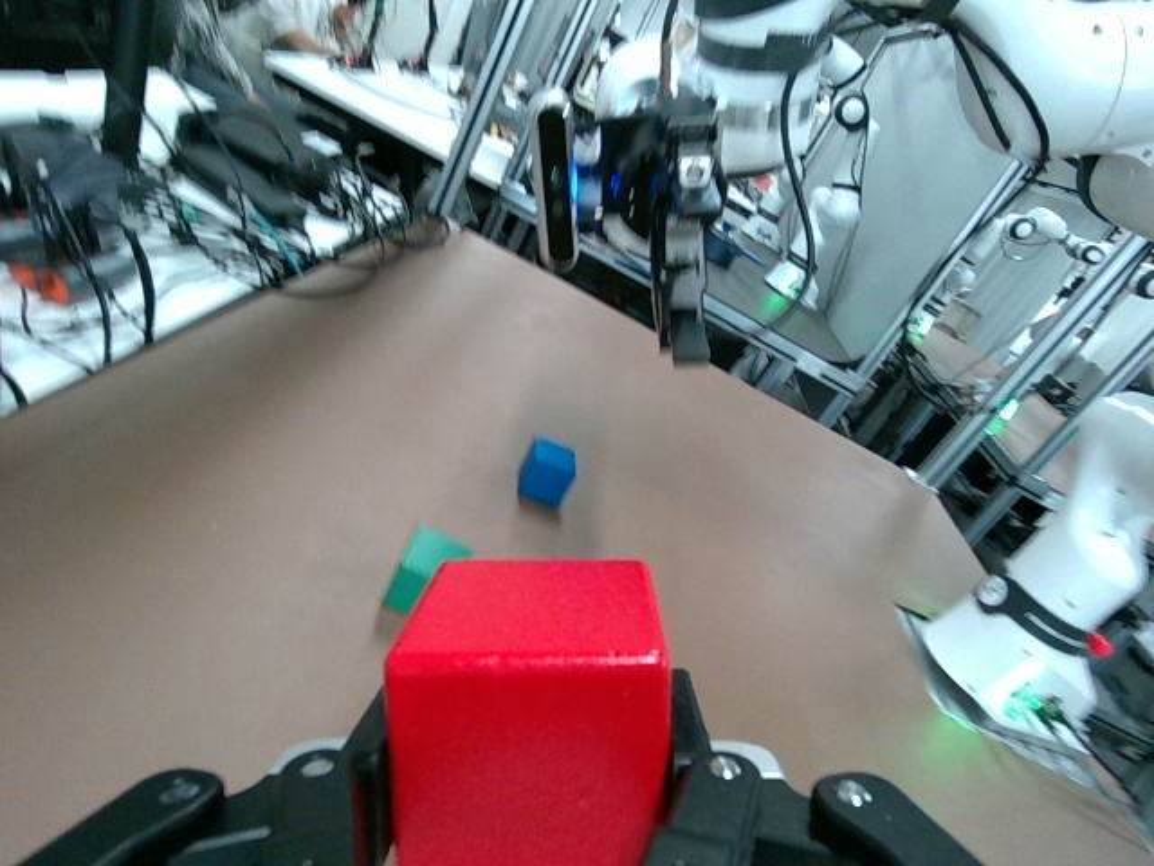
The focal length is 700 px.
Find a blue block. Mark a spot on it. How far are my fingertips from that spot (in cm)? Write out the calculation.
Where the fingertips would meet: at (538, 705), depth ≈ 16.4 cm
Blue block: at (547, 469), depth ≈ 73.6 cm
Ahead = object depth - fingertip depth = 73.6 - 16.4 = 57.2 cm
Right of the fingertips ≈ -2.7 cm
Down from the fingertips ≈ -3.2 cm
Distance = √(ahead² + right² + down²) = √(57.2² + (-2.7)² + (-3.2)²) = 57.4 cm
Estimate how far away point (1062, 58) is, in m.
0.48
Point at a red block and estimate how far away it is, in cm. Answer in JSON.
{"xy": [527, 713], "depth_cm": 11.7}
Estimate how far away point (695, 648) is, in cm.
68.9
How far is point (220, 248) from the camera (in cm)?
87.6
